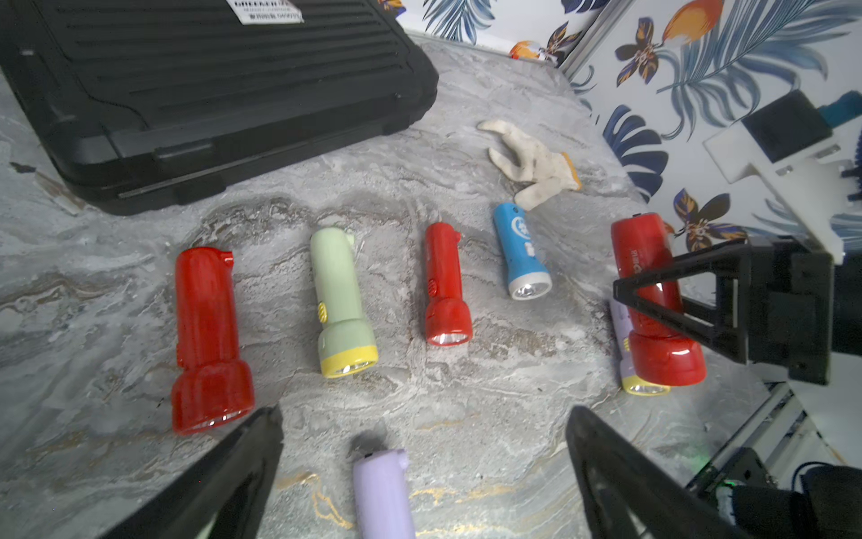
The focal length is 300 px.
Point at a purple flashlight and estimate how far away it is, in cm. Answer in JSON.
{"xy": [380, 490], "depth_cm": 20.9}
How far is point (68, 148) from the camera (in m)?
0.192
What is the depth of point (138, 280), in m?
0.237
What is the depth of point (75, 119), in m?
0.195
